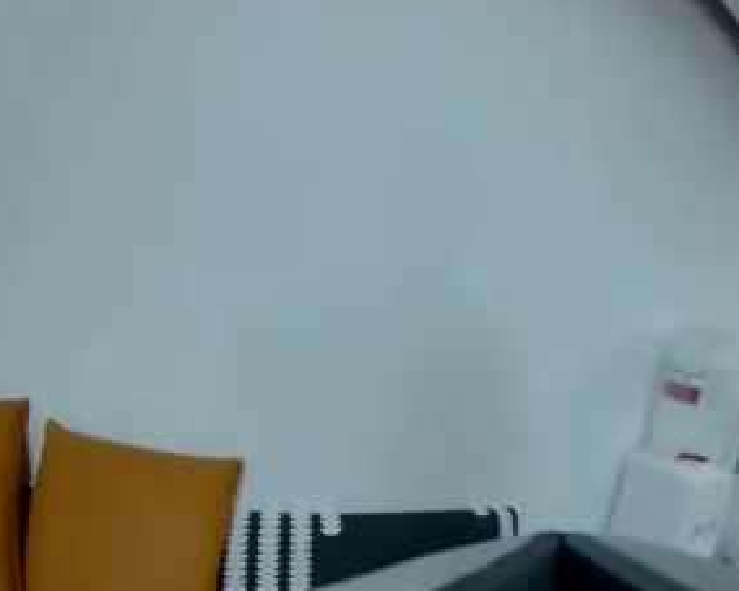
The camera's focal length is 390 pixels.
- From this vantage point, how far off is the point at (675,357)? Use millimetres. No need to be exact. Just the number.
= 991
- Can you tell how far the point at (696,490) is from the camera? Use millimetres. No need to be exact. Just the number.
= 765
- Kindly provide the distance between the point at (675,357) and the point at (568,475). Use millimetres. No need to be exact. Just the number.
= 538
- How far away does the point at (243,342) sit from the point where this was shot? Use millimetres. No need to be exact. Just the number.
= 859
